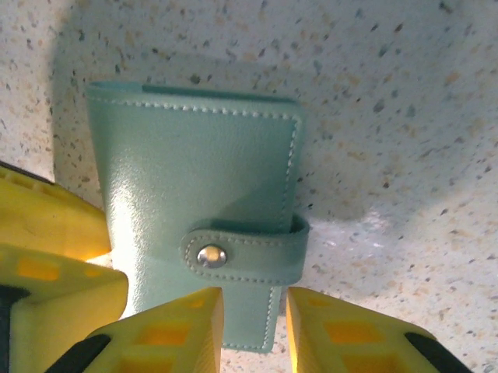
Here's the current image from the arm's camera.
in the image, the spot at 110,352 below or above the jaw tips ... below
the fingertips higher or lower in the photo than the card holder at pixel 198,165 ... lower
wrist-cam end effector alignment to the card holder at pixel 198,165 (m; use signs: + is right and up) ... [-0.018, +0.035]
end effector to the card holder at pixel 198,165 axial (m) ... 0.025
